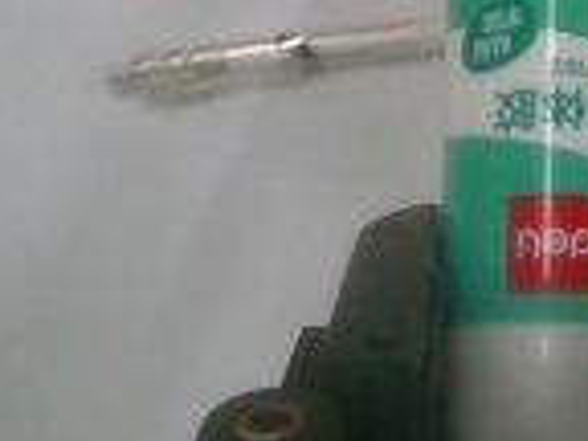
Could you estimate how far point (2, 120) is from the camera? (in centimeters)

29 cm

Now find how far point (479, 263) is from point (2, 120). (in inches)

9 in

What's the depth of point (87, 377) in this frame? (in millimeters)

253 mm

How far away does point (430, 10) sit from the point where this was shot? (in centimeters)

29 cm

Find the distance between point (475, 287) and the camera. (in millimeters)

83 mm

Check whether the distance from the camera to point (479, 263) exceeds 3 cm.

yes

